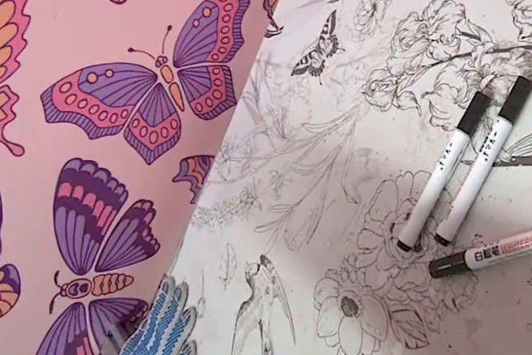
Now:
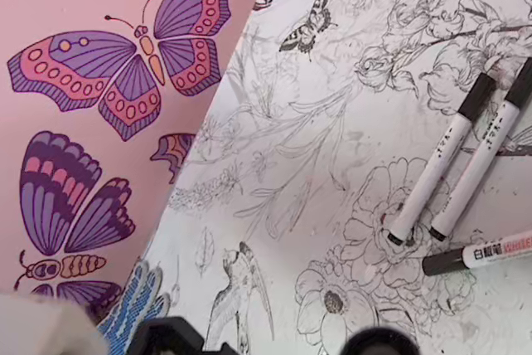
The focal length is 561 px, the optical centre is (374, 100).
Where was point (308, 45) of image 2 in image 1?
[318, 69]
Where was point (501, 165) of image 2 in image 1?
[497, 175]
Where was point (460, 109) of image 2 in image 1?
[459, 125]
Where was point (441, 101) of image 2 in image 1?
[441, 118]
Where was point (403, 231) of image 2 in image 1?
[411, 239]
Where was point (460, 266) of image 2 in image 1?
[463, 268]
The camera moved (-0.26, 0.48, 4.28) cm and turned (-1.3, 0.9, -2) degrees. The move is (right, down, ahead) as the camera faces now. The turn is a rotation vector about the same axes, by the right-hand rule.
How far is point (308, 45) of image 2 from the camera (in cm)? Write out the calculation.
In image 1: (318, 69)
Lens distortion: small
With the camera's turn undone = (318, 69) rotated by (1.3, -0.9, 2) degrees = (310, 54)
Shift in y = 54 - 45 = 9 px, too small to triangulate
Estimated depth ≈ 60.2 cm
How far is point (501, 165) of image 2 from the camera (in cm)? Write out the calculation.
In image 1: (497, 175)
Lens distortion: small
With the camera's turn undone = (497, 175) rotated by (1.3, -0.9, 2) degrees = (485, 166)
Shift in x = 485 - 501 = -16 px
Pixels from centre = 485 - 374 = 111 px
Depth = (focal length * move right - pixels from centre * move ahead) / shift = (561 * (-0.26) - 111 * 4.28) / (-16) = (-145.86 - 475.08) / (-16) = -620.94 / (-16) = 38.8 cm
